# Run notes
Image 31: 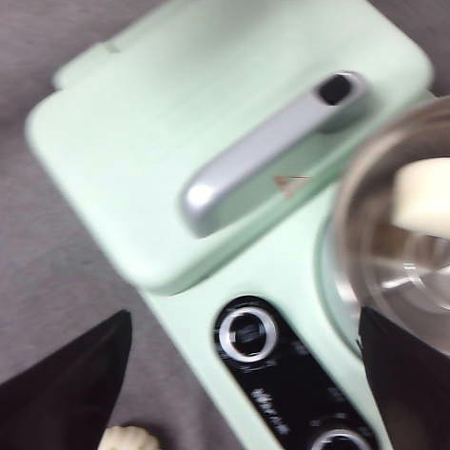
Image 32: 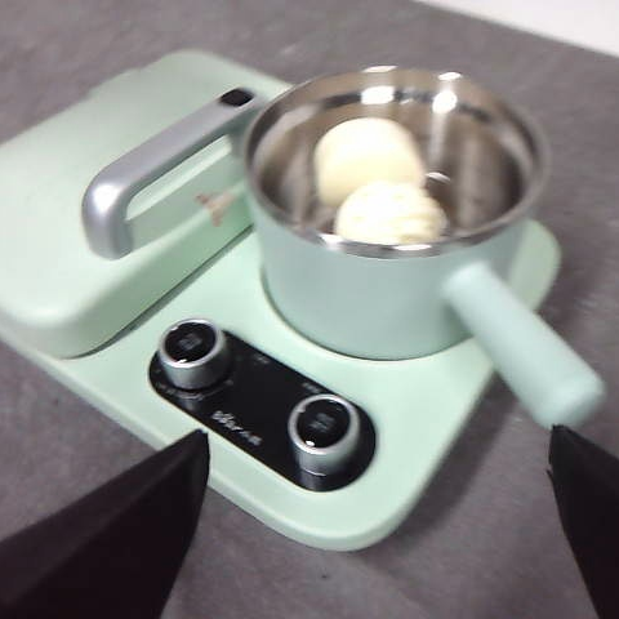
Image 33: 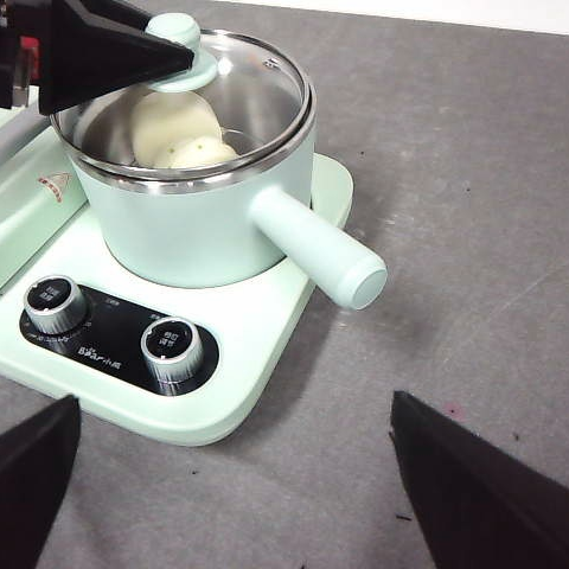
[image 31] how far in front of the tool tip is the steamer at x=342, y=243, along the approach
around 3.5 in

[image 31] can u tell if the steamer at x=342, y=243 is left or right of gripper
right

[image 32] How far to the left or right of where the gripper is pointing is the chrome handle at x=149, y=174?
left: 4.8 in

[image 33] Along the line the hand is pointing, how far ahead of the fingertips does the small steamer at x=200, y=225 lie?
around 7.6 in

